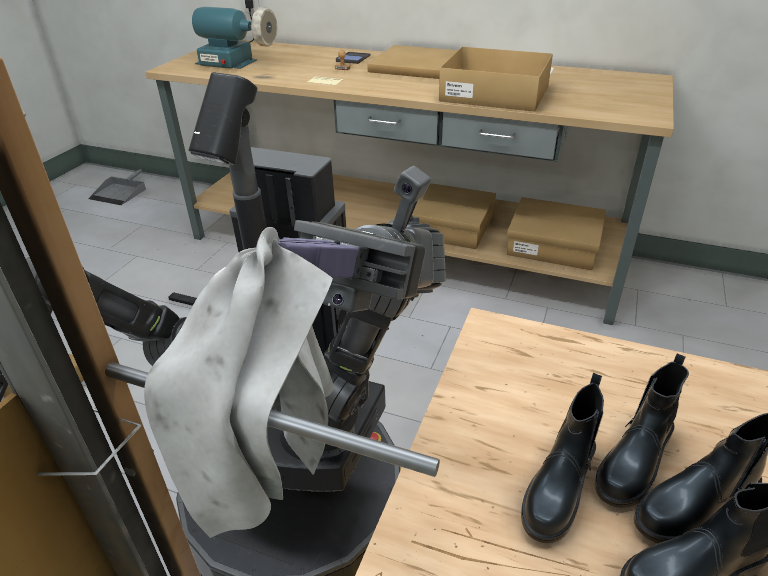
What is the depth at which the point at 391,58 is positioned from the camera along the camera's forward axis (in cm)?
250.7

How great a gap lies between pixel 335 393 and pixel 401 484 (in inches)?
8.46

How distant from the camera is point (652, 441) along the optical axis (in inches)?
43.19

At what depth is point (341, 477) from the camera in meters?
1.261

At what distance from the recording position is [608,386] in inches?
52.55

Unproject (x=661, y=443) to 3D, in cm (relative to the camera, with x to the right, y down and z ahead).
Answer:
(52.0, 29.2, 111.1)

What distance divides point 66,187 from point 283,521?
9.636 ft

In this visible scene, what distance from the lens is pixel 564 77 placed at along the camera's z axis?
236.3cm

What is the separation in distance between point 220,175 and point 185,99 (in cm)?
45.8

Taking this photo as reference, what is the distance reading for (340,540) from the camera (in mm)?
1418

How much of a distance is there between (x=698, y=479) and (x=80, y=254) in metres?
2.865

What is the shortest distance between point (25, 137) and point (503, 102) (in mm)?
1957

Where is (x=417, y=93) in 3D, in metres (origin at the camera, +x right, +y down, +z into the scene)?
(0.127, -0.735, 2.238)

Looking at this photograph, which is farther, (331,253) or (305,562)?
(305,562)

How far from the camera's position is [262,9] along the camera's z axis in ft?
7.919

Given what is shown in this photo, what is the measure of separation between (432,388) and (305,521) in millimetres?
823

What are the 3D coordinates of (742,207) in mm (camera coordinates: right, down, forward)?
(1547, -347, 2558)

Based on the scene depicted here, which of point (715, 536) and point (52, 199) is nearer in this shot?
point (52, 199)

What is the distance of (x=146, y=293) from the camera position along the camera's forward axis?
2.677 metres

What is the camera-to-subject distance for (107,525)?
1.380 ft

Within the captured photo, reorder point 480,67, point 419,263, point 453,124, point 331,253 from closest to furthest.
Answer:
point 331,253 < point 419,263 < point 453,124 < point 480,67

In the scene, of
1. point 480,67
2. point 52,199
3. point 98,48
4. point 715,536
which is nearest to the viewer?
point 52,199

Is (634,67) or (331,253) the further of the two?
(634,67)
